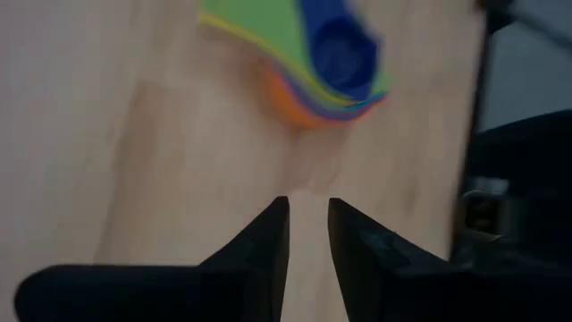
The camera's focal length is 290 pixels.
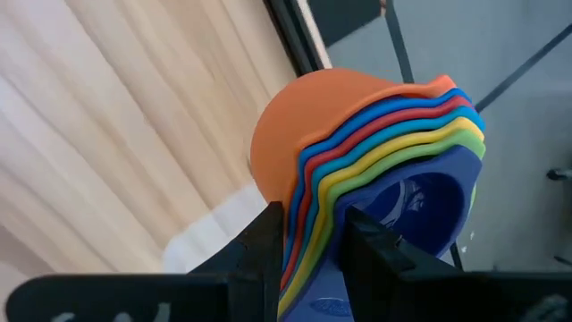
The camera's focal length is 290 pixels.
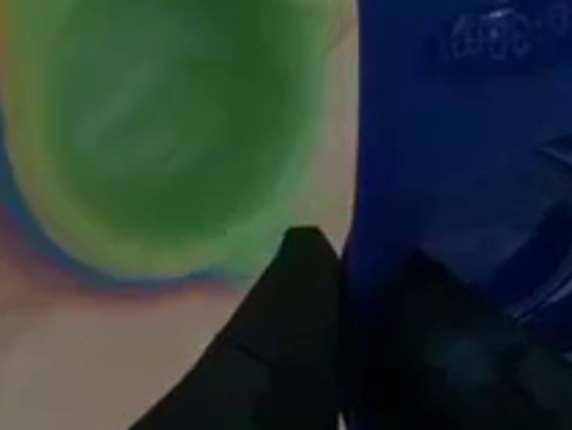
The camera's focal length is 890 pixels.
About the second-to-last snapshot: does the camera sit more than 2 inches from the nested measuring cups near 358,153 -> Yes
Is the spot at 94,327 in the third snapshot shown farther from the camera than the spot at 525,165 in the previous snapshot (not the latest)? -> No
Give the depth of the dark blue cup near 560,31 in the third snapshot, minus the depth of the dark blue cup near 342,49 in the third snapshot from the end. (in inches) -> -4.7 inches
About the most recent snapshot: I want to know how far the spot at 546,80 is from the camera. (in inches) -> 3.5 inches
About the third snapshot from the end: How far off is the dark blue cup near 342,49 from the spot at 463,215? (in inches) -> 8.9 inches
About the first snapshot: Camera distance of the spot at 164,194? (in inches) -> 8.9 inches
